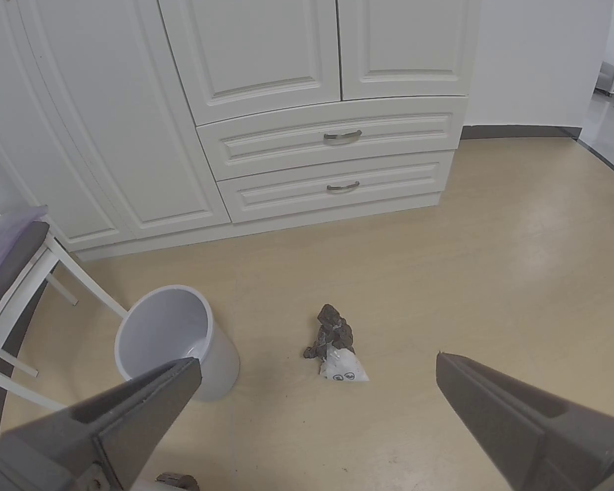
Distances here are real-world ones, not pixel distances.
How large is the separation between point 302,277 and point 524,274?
2.452 feet

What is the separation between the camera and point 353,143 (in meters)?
0.710

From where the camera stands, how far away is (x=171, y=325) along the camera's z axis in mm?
587

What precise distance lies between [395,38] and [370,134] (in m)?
0.270

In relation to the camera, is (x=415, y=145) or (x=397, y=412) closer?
(x=397, y=412)

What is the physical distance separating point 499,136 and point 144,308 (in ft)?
6.414

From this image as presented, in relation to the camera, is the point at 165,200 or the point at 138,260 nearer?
the point at 165,200

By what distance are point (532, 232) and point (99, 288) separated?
1.488m

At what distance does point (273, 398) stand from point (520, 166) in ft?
5.116

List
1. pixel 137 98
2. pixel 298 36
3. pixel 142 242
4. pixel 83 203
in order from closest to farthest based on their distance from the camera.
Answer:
pixel 298 36 < pixel 137 98 < pixel 83 203 < pixel 142 242

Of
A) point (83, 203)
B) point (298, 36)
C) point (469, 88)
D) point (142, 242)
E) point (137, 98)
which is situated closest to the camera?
point (298, 36)

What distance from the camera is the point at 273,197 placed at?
831mm

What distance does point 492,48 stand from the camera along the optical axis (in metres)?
0.922

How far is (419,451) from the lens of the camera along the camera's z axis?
446mm

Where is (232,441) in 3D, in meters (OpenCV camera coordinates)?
(-0.175, 0.459, 0.506)

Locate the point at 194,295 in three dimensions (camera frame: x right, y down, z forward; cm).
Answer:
(-24.0, 10.7, 52.0)

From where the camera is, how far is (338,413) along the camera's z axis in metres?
0.532

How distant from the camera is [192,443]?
0.503 m

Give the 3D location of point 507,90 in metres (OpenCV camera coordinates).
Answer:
(1.161, -0.885, 1.084)

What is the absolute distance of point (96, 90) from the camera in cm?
48.8

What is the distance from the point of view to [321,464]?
1.509ft

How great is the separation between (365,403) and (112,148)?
965 mm

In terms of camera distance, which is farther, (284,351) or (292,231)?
(292,231)
